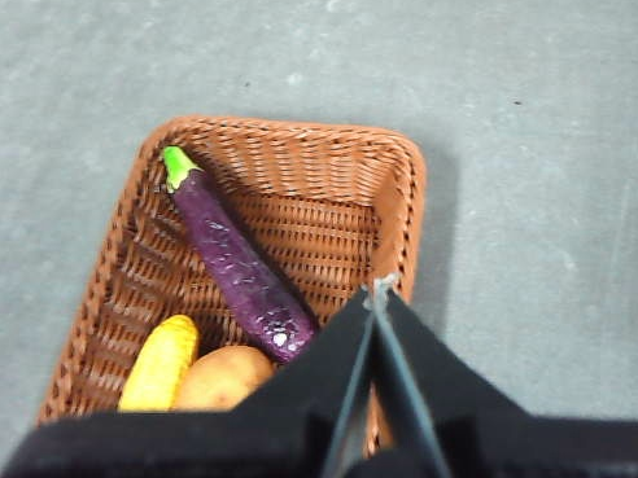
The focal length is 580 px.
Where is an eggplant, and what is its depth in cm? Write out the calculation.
Position in the image: (236, 268)
Endpoints: (206, 270), (248, 237)
Size in pixels = sqrt((248 - 206)^2 + (270 - 237)^2) = 53 px
Real size: about 3.3 cm
Distance from the camera = focal length * real size / size in pixels = 580 * 3.3 / 53 = 36.1 cm
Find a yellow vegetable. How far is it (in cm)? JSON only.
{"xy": [158, 364], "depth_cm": 33.9}
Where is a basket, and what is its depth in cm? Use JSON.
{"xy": [385, 165], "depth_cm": 39.0}
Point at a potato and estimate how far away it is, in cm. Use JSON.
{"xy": [223, 376], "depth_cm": 31.7}
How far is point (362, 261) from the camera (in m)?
0.405
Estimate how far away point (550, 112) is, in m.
0.456
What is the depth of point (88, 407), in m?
0.338
